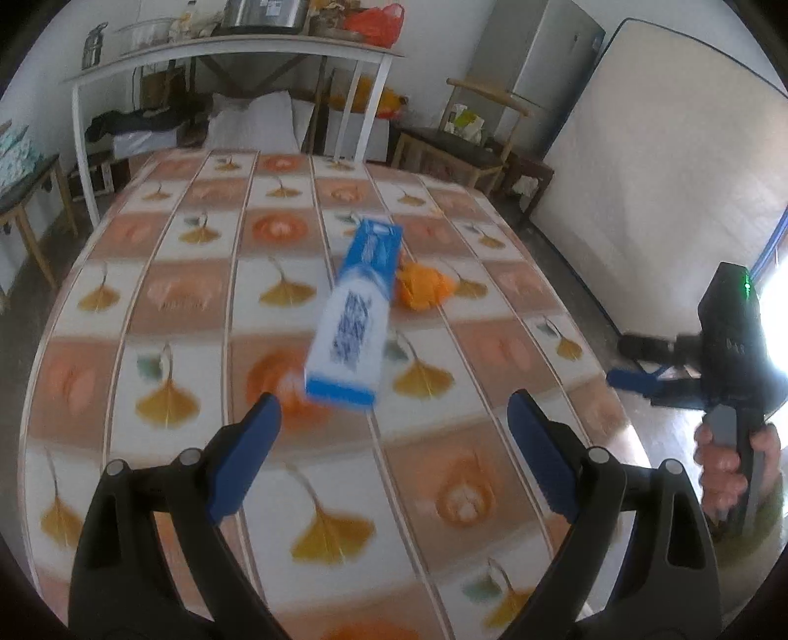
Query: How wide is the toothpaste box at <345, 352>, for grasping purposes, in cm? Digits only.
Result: 4.6
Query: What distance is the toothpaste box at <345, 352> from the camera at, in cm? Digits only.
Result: 19.1
